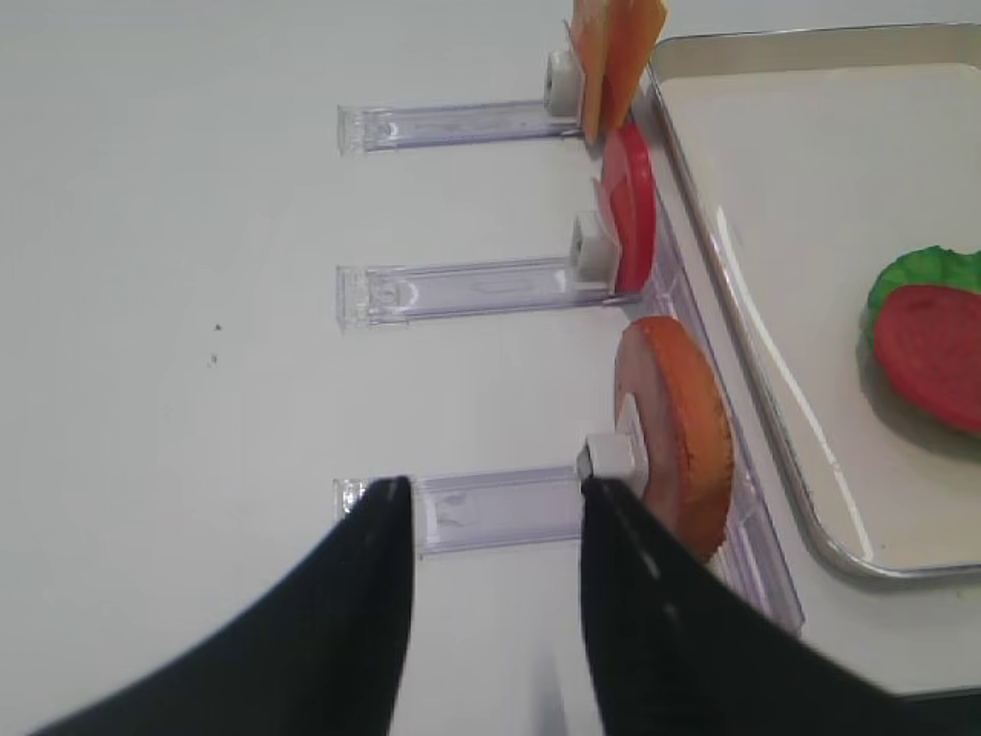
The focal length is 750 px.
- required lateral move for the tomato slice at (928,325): right
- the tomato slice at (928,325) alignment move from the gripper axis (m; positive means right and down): 0.21, 0.06
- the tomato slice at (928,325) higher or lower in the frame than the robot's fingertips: higher
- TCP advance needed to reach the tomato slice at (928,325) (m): 0.23
